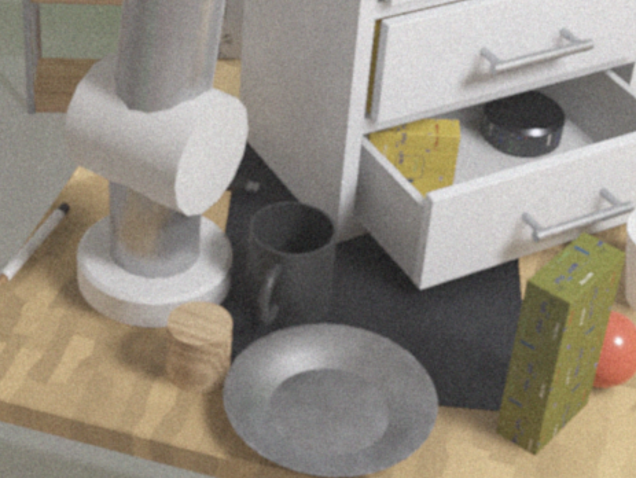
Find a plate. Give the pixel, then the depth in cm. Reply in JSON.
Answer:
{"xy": [330, 400], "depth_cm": 128.5}

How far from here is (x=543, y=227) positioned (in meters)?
1.382

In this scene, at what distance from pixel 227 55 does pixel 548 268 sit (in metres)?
0.630

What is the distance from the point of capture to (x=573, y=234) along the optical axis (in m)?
1.455

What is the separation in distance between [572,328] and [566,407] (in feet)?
0.353

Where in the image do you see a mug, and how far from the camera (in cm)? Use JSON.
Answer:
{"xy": [286, 276], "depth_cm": 132.1}

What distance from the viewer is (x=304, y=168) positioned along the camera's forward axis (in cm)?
147.5

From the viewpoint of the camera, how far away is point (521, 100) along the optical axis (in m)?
1.577

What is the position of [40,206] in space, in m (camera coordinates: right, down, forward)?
(-0.536, -0.062, 2.933)

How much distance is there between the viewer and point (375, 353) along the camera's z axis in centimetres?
131.9

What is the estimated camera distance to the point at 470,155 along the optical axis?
61.18 inches

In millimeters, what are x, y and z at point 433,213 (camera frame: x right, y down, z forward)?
(101, -22, 1332)

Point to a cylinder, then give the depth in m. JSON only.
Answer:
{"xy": [198, 346], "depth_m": 1.254}

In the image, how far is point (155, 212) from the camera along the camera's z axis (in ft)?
4.255

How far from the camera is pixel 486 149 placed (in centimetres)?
156.6
